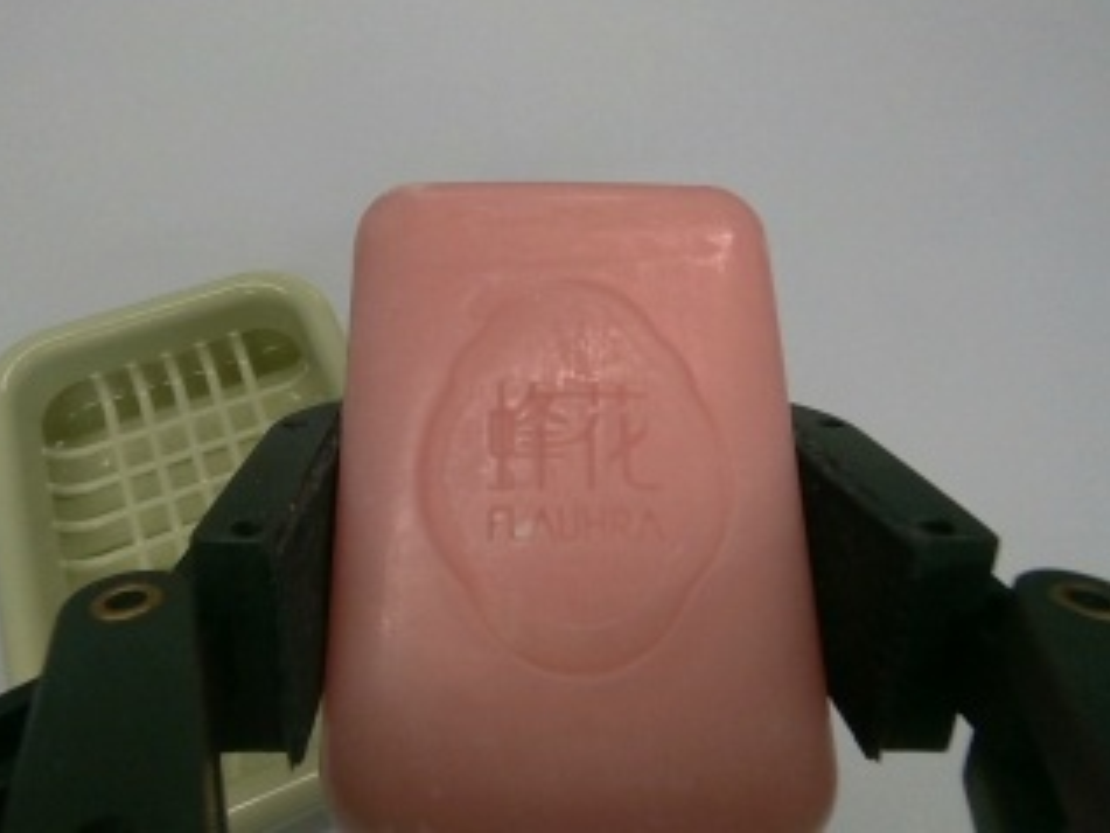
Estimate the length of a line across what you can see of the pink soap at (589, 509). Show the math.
True size ≈ 4.4 cm
Edge pixels: (341, 509), (800, 509)
Size in pixels = 800 − 341 = 459 px
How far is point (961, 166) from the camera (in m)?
0.27
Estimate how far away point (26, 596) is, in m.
0.15
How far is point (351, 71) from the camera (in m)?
0.28
